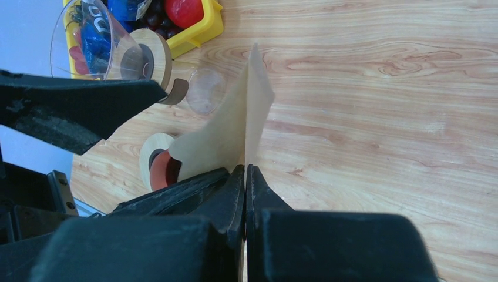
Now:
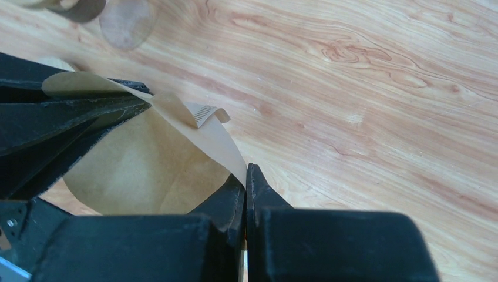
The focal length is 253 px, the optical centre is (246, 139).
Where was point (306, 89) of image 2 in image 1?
[372, 109]
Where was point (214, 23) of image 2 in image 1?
[272, 74]
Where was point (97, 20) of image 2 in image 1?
[185, 98]
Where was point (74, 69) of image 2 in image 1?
[173, 138]
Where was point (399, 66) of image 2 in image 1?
[474, 60]
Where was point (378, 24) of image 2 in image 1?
[435, 27]
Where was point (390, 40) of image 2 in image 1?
[454, 37]
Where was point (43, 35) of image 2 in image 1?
[151, 118]
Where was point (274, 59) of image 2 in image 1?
[333, 90]
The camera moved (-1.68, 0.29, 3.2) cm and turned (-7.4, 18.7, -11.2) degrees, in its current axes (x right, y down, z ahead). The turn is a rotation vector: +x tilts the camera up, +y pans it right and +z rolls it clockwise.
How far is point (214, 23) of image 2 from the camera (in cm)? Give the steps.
Same point in image 1: (272, 74)
Lens distortion: small
With the camera's turn undone = (272, 74) rotated by (7.4, -18.7, 11.2) degrees = (205, 35)
Shift in y = 35 - 23 = 12 px
Pixels from centre = 35 - 139 = -104 px
Depth = (focal length * move down - pixels from centre * move ahead) / shift = (253 * 0.29 - (-104) * 3.2) / 12 = (73.37 - (-332.8)) / 12 = 406.17 / 12 = 33.8 cm
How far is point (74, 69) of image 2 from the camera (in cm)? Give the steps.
Same point in image 1: (173, 138)
Lens distortion: small
With the camera's turn undone = (173, 138) rotated by (7.4, -18.7, 11.2) degrees = (74, 76)
Shift in y = 76 - 69 = 7 px, too small to triangulate
Depth by eye ~ 35.7 cm
